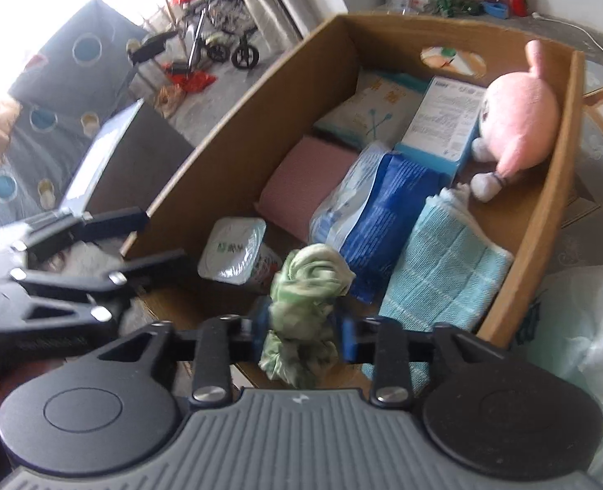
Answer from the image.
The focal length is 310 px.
extra camera distance the blue-and-white soft pack @ <375, 210> compared to the crumpled green cloth @ <305, 305> (mm) = 127
the pink plush rabbit @ <511, 111> distance to camera (mm) = 199
depth to the cardboard box @ <230, 143> (mm) = 291
measured depth of the dark patterned sofa @ <48, 115> (mm) = 1607
